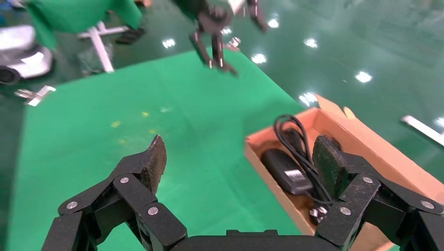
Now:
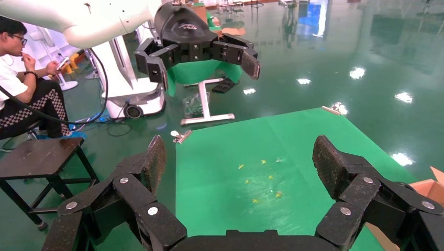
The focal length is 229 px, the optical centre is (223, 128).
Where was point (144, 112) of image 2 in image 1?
[22, 75]
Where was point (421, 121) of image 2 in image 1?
[321, 60]
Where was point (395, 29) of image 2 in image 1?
out of view
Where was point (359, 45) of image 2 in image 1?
out of view
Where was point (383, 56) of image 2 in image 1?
out of view
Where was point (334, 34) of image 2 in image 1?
out of view
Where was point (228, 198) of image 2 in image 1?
[93, 167]
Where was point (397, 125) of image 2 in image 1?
[302, 66]
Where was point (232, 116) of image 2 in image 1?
hidden
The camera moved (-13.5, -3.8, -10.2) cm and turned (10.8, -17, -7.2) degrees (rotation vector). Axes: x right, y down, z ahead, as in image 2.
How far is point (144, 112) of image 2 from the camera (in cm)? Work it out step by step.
Match in image 1: (22, 75)
Lens distortion: small
Corrected for the turn = (22, 75) rotated by (-10.8, 17, 7.2) degrees = (127, 108)
Parallax in x = 127 - 144 = -17 px
Pixels from centre = 127 - 223 = -96 px
Depth = (focal length * move right - pixels from centre * move ahead) / parallax = (229 * (-13.5) - (-96) * (-10.2)) / (-17) = (-3091.5 - 979.2) / (-17) = -4070.7 / (-17) = 239.5 cm
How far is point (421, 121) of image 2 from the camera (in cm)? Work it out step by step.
Match in image 1: (321, 60)
Lens distortion: small
Corrected for the turn = (321, 60) rotated by (-10.8, 17, 7.2) degrees = (417, 116)
Parallax in y = 116 - 121 = -5 px, too small to triangulate
Depth by eye ~ 186.1 cm
